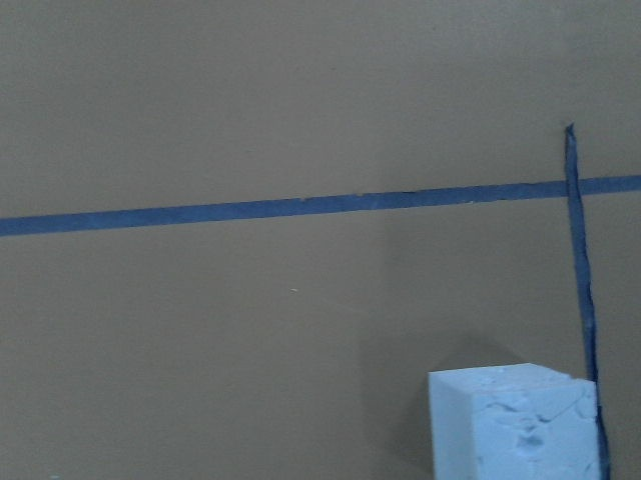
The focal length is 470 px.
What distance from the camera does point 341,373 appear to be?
0.263m

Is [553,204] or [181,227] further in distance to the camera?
[553,204]

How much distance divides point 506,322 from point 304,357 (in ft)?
0.393

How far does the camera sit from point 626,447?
10.77 inches

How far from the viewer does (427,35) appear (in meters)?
0.285

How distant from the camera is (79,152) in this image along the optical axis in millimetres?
259

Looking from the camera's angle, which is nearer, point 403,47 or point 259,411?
point 259,411

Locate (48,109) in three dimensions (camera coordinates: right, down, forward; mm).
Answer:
(-152, -75, 259)

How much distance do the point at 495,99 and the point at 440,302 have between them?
0.423ft

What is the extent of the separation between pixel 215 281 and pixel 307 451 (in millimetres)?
107

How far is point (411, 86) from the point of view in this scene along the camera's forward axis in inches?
11.06

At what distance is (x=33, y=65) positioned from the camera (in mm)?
260

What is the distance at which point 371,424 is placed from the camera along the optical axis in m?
0.262

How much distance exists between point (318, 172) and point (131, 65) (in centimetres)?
12.3

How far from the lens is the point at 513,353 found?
0.272 metres

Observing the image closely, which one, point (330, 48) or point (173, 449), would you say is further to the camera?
point (330, 48)

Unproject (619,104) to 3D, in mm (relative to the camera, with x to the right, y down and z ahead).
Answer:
(188, -87, 292)

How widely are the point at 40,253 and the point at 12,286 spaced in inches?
0.89

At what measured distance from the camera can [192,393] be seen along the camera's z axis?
0.254 meters

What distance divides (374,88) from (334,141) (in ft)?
0.135

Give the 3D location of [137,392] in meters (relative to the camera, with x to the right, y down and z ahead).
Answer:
(-0.099, 0.081, 0.252)
